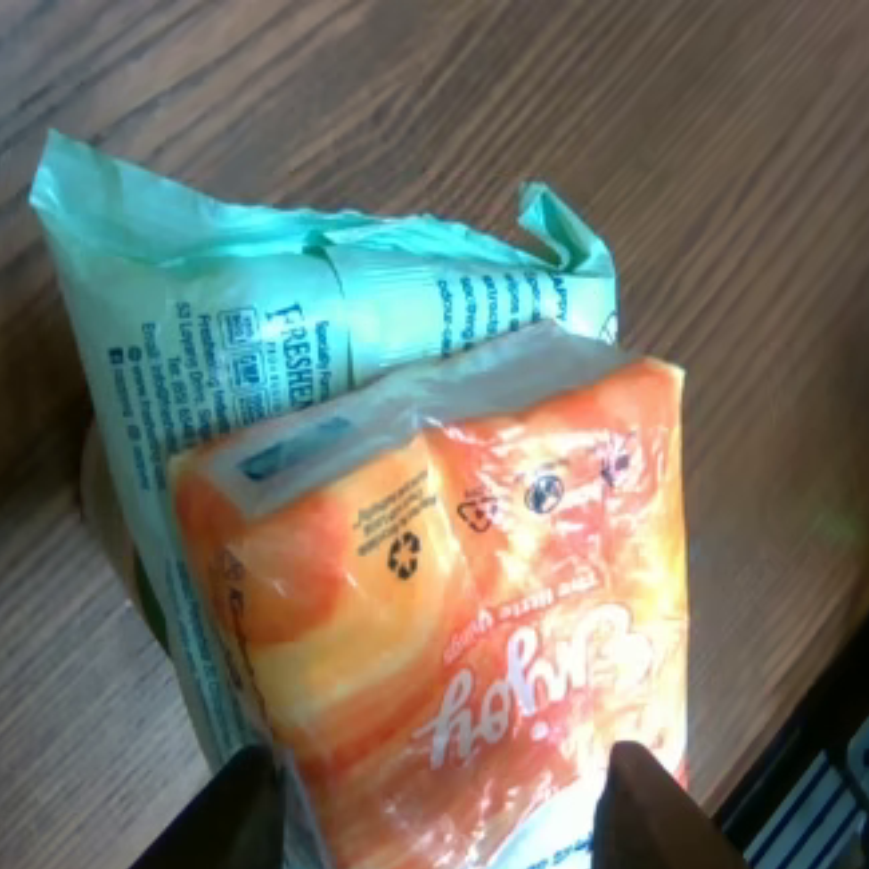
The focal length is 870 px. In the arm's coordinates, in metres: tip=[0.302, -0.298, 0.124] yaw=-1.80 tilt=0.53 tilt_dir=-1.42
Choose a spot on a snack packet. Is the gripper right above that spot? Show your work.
Snack packet: pixel (431, 525)
Going straight down, the gripper lands at: (411, 784)
Gap right in the image ~ 0.001 m
Gap up in the image ~ 0.031 m
Image right, in the arm's axes = (cos(yaw), sin(yaw)) = (cos(-1.80), sin(-1.80)) = (-0.227, -0.974)
Image up, in the arm's axes = (-sin(yaw), cos(yaw)) = (0.974, -0.227)
Move = gap right * image right + gap up * image up = 0.001 * (-0.227, -0.974) + 0.031 * (0.974, -0.227) = (0.030, -0.008) m
Goal = tip + move = (0.302, -0.298) + (0.030, -0.008) = (0.332, -0.306) m
Length of the move = sqrt(0.030**2 + (-0.008)**2) = 0.031 m
Lined up (within 0.02 m)? 0.031 >= 0.02, so no
